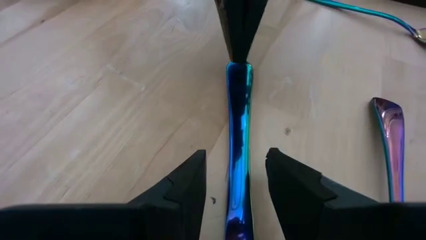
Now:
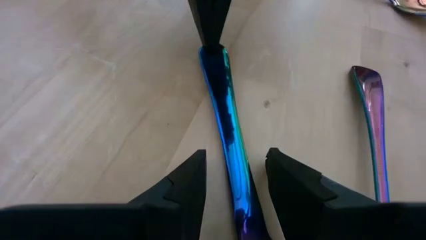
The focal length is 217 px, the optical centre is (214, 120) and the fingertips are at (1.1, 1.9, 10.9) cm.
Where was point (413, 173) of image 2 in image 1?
out of view
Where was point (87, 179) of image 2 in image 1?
[115, 196]
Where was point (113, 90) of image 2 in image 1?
[141, 110]
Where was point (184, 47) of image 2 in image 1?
[212, 70]
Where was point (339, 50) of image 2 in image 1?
[360, 80]
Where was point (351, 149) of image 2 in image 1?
[369, 182]
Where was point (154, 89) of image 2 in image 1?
[179, 112]
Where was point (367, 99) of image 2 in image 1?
[386, 129]
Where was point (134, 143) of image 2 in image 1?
[160, 163]
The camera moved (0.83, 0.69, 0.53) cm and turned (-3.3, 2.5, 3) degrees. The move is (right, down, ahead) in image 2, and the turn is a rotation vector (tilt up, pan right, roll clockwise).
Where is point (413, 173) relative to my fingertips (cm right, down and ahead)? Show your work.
Match in image 1: out of view, so can't triangulate
Estimated depth ≈ 11.5 cm
Right of the camera = (x − centre x) × depth ÷ focal length = (413 − 214) × 11.5 ÷ 217 = 10.5 cm
Down from the camera = (y − centre y) × depth ÷ focal length = (173 − 120) × 11.5 ÷ 217 = 2.8 cm
Offset = (right, down, depth) − fingertips = (10.5, 2.8, 11.5) − (1.1, 1.9, 10.9) = (9.4, 0.9, 0.6) cm
Between the fingers? no
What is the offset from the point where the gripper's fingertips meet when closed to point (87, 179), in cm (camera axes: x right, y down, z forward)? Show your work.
Match in image 1: (115, 196)
Lens distortion: small
Without the rotation = (115, 196) rotated by (3.3, -2.5, -3) degrees = (109, 189)
Shift in x = 109 − 87 = 22 px
Pixels from centre = 109 − 214 = -105 px
Depth = (focal length × move right − pixels from centre × move ahead) ÷ shift = (217 × 0.83 − (-105) × 0.53) ÷ 22 = (180.11 − (-55.65)) ÷ 22 = 235.76 ÷ 22 = 10.7 cm
Right of the camera = (x − centre x) × depth ÷ focal length = (87 − 214) × 10.7 ÷ 217 = -6.3 cm
Down from the camera = (y − centre y) × depth ÷ focal length = (179 − 120) × 10.7 ÷ 217 = 2.9 cm
Offset = (right, down, depth) − fingertips = (-6.3, 2.9, 10.7) − (1.1, 1.9, 10.9) = (-7.4, 1.0, -0.2) cm
Between the fingers? no
